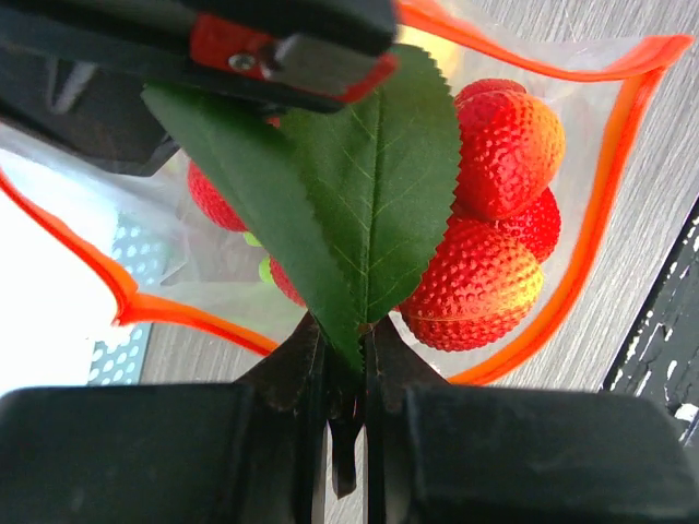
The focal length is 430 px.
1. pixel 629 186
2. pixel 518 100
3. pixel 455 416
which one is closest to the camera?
pixel 455 416

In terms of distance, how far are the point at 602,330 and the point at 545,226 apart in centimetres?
22.3

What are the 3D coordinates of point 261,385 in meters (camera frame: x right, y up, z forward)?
(-0.016, -0.022, 0.078)

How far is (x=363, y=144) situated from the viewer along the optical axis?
0.092 metres

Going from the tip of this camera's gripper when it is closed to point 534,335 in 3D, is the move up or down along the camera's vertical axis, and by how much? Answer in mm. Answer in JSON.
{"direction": "down", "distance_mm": 36}

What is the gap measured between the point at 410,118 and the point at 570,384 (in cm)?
29.8

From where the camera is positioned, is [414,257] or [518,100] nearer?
[414,257]

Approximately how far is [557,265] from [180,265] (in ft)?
0.953

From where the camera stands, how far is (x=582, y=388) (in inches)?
12.43

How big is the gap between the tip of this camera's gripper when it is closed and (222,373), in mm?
247

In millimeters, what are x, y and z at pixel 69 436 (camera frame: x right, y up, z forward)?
(-21, -13, 32)

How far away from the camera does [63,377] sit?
30.4 centimetres

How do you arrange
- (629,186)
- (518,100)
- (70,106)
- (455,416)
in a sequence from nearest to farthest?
(455,416), (70,106), (518,100), (629,186)

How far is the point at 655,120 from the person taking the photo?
287mm

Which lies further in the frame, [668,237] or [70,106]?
[668,237]

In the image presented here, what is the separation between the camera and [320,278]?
9.7 cm

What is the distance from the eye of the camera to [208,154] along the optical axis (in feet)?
0.285

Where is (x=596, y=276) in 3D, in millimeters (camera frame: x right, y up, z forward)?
(177, -9, 305)

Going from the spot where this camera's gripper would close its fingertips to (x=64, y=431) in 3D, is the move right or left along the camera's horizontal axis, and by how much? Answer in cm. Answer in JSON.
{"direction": "left", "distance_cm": 1.9}

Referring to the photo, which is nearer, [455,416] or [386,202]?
[455,416]

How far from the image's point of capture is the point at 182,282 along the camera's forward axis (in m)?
0.351

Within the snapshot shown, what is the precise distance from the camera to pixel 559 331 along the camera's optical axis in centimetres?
31.3

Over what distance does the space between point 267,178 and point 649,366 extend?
33.1 centimetres

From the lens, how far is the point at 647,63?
0.277 meters

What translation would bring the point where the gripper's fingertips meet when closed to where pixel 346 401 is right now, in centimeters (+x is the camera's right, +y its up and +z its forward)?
(0.1, -1.8, -4.1)

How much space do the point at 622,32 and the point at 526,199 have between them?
9.89 inches
